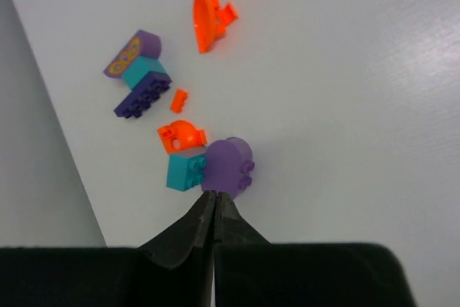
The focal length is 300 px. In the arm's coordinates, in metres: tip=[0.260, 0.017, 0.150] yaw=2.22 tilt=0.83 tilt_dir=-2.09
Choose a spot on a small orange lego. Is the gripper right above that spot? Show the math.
Small orange lego: at (180, 135)
Spot straight below the gripper: (286, 160)
Error right in the image ≈ -0.110 m
Error up in the image ≈ 0.023 m
Image right, in the arm's axes = (cos(yaw), sin(yaw)) = (cos(2.22), sin(2.22)) = (-0.605, 0.797)
Image up, in the arm's axes = (-sin(yaw), cos(yaw)) = (-0.797, -0.605)
Move = error right * image right + error up * image up = -0.110 * (-0.605, 0.797) + 0.023 * (-0.797, -0.605) = (0.048, -0.102) m
Target = tip + move = (0.260, 0.017) + (0.048, -0.102) = (0.308, -0.085) m
Length of the move = sqrt(0.048^2 + (-0.102)^2) = 0.113 m
Lined up (within 0.02 m)? 0.113 >= 0.02, so no
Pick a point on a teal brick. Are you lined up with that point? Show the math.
Teal brick: at (142, 65)
Spot straight below the gripper: (286, 160)
Error right in the image ≈ -0.140 m
Error up in the image ≈ 0.094 m
Image right, in the arm's axes = (cos(yaw), sin(yaw)) = (cos(2.22), sin(2.22)) = (-0.605, 0.797)
Image up, in the arm's axes = (-sin(yaw), cos(yaw)) = (-0.797, -0.605)
Move = error right * image right + error up * image up = -0.140 * (-0.605, 0.797) + 0.094 * (-0.797, -0.605) = (0.010, -0.168) m
Target = tip + move = (0.260, 0.017) + (0.010, -0.168) = (0.270, -0.151) m
Length of the move = sqrt(0.010^2 + (-0.168)^2) = 0.168 m
Lined up (within 0.02 m)? 0.168 >= 0.02, so no
